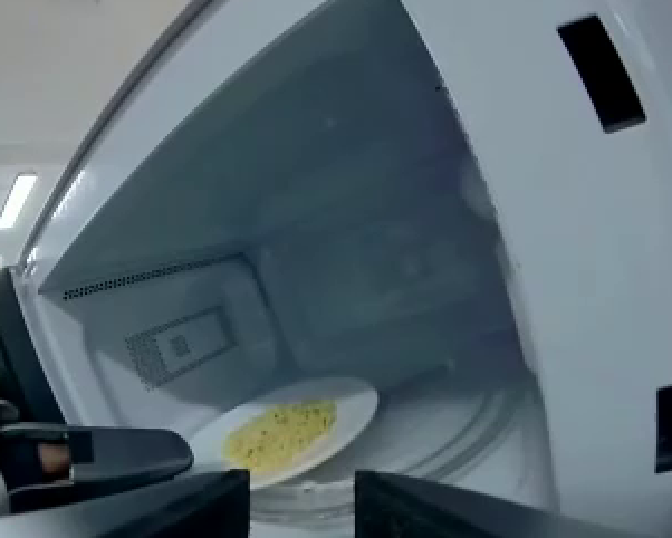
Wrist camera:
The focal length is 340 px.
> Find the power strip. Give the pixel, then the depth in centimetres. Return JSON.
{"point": null, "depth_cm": null}
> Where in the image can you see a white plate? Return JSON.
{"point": [347, 407]}
